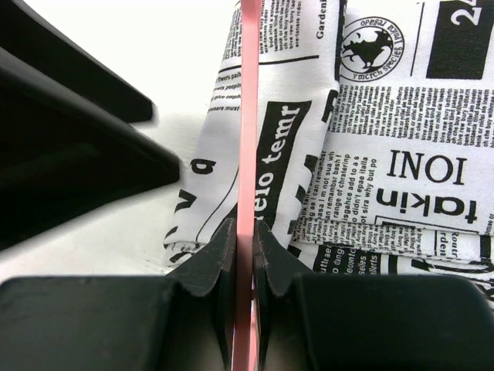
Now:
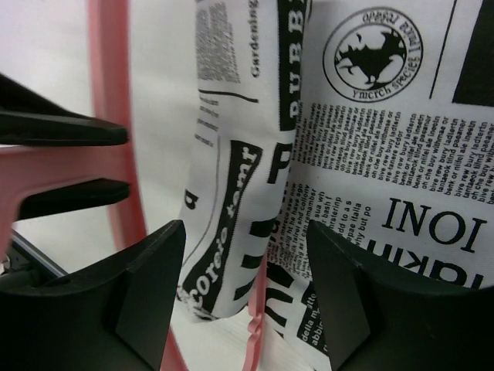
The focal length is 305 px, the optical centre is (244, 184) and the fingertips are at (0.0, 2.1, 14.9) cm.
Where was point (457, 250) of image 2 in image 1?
[450, 185]
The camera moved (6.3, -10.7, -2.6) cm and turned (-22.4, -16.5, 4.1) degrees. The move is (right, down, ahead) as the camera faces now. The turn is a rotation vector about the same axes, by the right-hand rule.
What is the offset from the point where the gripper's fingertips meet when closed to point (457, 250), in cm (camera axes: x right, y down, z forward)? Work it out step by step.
In image 1: (450, 185)
Lens distortion: small
Without the rotation = (450, 185) rotated by (22.4, 16.5, -4.1) degrees = (646, 11)
Disparity in y = 11 − 250 = -239 px
Pixels from centre = 11 − 184 = -173 px
Depth = (focal length × move down − pixels from centre × move ahead) ÷ disparity = (305 × (-10.7) − (-173) × (-2.6)) ÷ (-239) = (-3263.5 − 449.8) ÷ (-239) = -3713.3 ÷ (-239) = 15.5 cm
Right of the camera ≈ 11.0 cm
Down from the camera ≈ 3.4 cm
From the fingertips = (right, down, depth) − fingertips = (11.0, 3.4, 15.5) − (0.0, 2.1, 14.9) = (11.0, 1.3, 0.6) cm
Between the fingers? no
